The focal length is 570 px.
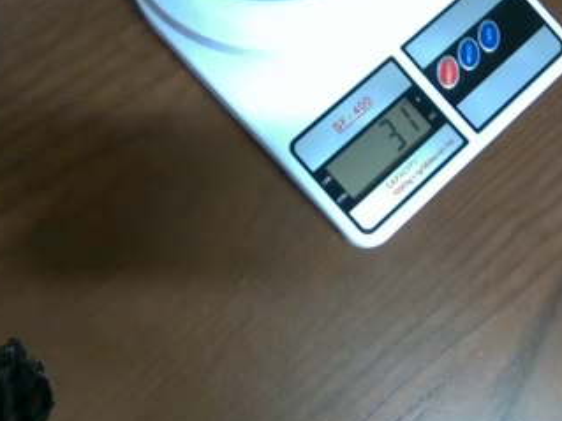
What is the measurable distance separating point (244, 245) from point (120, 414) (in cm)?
9.2

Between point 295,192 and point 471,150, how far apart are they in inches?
3.40

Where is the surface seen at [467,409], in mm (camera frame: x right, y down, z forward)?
(85, 90, 259)

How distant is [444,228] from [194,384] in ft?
0.45

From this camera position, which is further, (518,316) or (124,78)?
(124,78)

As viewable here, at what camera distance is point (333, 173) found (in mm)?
260

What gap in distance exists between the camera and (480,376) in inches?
10.29

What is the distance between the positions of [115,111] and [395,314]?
0.17 meters

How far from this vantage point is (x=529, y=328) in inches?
10.41

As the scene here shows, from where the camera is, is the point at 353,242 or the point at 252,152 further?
the point at 252,152

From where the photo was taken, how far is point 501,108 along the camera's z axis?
0.879ft

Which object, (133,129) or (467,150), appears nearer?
(467,150)

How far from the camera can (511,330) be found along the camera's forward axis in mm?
264

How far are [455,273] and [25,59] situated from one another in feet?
0.79

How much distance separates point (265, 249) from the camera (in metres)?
0.27

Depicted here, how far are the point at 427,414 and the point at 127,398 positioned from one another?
13.5 centimetres

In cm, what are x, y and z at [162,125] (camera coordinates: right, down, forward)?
(-5.8, -4.2, 28.6)

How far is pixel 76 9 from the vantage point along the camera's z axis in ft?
0.98

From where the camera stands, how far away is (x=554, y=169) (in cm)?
27.8

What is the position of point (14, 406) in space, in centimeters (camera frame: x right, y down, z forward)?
(-4.2, 3.1, 9.4)

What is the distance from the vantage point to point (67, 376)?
0.27 m
